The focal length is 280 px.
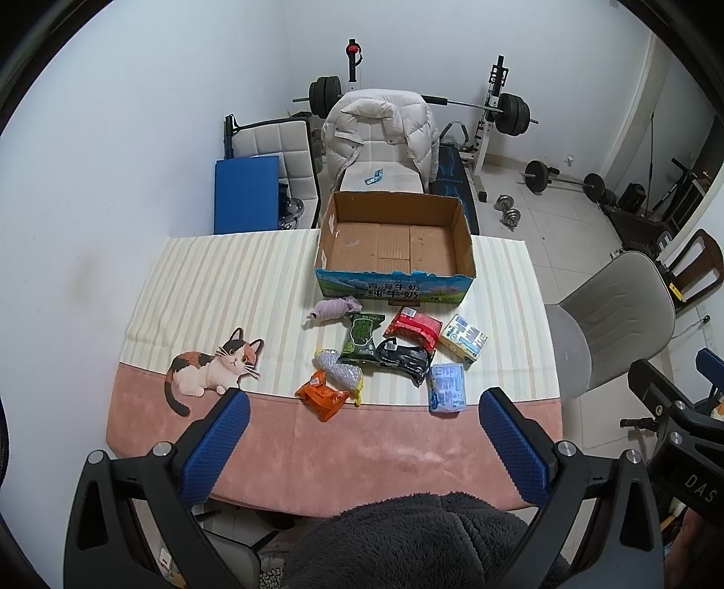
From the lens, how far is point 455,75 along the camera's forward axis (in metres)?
1.395

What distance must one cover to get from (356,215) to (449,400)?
50.4 centimetres

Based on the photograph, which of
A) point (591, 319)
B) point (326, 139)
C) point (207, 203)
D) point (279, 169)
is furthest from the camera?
point (326, 139)

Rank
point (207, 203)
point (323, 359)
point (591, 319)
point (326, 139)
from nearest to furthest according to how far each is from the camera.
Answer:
point (323, 359)
point (591, 319)
point (207, 203)
point (326, 139)

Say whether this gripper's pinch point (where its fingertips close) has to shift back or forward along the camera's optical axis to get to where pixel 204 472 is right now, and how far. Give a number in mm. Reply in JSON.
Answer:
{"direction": "back", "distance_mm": 60}

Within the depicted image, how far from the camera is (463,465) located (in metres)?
0.449

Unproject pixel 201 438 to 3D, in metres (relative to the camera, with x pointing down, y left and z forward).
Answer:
(0.045, 0.055, 0.076)

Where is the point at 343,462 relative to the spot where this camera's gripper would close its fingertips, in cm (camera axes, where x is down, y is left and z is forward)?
(26.0, 3.6, 33.4)

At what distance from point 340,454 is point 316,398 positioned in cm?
12.0

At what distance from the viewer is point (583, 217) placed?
175.8 centimetres

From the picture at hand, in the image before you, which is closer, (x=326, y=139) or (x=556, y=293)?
(x=326, y=139)

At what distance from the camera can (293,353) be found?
0.575 m

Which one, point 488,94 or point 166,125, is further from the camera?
point 488,94

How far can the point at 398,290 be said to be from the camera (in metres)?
0.580

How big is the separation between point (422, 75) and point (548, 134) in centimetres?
117.7

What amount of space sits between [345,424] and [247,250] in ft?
1.714

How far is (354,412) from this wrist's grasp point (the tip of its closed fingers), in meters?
0.420

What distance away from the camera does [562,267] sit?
1504 mm

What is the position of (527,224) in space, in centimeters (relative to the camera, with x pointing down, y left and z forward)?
(-56.8, -116.9, 168.1)

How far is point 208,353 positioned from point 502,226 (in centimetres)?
181.8

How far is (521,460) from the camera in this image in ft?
0.238

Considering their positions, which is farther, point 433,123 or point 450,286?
point 433,123

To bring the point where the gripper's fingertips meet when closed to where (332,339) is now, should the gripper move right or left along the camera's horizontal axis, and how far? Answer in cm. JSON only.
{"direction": "left", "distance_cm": 6.4}

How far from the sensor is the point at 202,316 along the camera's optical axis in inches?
24.44

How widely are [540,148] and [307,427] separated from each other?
8.665ft

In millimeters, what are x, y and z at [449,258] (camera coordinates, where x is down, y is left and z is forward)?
(-118, -217, 673)

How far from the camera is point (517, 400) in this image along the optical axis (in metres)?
0.503
